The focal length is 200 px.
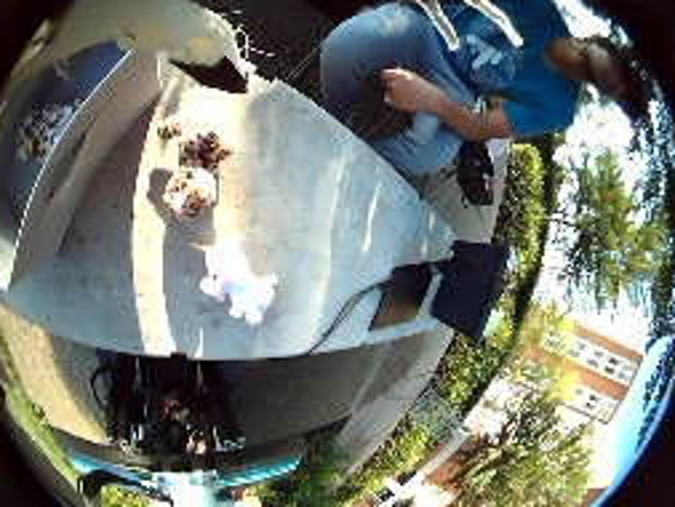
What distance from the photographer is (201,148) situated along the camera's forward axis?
0.698 ft

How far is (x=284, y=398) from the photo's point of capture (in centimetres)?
124.9

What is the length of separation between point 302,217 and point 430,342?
10.675ft

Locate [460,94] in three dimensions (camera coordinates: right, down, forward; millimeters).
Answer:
(380, -477, 443)

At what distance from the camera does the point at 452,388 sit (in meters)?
3.657

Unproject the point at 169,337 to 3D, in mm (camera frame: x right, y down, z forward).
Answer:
(-325, 167, 296)

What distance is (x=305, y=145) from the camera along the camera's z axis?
14.58 inches

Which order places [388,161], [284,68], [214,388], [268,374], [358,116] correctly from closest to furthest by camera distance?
1. [214,388]
2. [388,161]
3. [284,68]
4. [358,116]
5. [268,374]

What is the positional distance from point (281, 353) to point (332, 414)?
186.8 centimetres

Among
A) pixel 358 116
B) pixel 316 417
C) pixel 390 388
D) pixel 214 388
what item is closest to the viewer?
pixel 214 388

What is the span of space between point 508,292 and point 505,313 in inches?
17.55

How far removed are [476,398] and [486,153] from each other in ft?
16.782

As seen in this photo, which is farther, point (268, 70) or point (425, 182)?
point (425, 182)

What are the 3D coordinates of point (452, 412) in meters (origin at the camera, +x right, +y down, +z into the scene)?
(2.597, 3.553, 3.351)

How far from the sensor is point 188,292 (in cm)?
30.3

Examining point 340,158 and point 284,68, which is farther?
point 284,68

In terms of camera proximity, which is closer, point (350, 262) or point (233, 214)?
point (233, 214)

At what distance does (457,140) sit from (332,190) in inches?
16.41

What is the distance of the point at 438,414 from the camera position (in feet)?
11.191

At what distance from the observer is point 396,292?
71.2 centimetres

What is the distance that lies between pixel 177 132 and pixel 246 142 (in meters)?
0.122

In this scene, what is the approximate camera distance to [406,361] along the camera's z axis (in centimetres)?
243.5

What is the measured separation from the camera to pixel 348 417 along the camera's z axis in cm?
196.7
